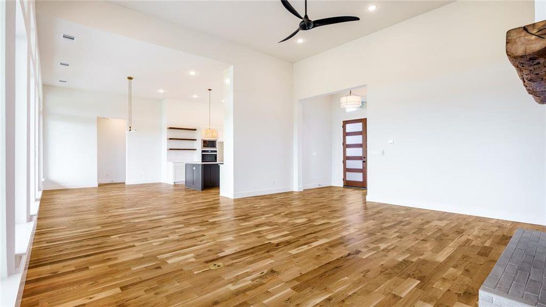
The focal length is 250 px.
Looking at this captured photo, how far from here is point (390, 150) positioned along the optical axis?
5.50 meters

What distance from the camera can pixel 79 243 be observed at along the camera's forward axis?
3061 millimetres

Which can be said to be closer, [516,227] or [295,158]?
[516,227]

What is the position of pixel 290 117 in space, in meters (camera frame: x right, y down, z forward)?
(0.52, -1.09, 7.62)

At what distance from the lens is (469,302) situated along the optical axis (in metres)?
1.77

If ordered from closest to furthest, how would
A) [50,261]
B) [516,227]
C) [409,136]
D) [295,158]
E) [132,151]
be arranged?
[50,261]
[516,227]
[409,136]
[295,158]
[132,151]

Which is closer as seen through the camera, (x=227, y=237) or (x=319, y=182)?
(x=227, y=237)

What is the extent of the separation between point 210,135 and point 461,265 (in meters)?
8.12

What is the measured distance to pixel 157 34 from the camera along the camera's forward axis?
508 centimetres

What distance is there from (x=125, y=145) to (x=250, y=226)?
9666 millimetres

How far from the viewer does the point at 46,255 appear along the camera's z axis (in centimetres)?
269

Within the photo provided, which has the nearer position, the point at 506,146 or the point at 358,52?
the point at 506,146

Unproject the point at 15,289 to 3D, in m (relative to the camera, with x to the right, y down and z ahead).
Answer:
(-1.74, 0.92, 1.71)

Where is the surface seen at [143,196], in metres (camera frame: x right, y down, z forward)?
(-3.49, 1.15, 6.78)

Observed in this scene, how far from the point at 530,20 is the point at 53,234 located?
765 cm

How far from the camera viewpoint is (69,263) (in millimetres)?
2477

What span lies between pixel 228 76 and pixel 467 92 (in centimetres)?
508

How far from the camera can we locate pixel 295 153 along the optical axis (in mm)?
7586

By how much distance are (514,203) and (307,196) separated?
12.7 ft

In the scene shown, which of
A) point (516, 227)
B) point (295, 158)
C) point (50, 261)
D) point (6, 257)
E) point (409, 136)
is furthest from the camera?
point (295, 158)

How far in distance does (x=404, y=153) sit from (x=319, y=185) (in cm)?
375

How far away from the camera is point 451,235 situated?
331cm

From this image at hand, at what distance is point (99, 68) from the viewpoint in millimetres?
6645
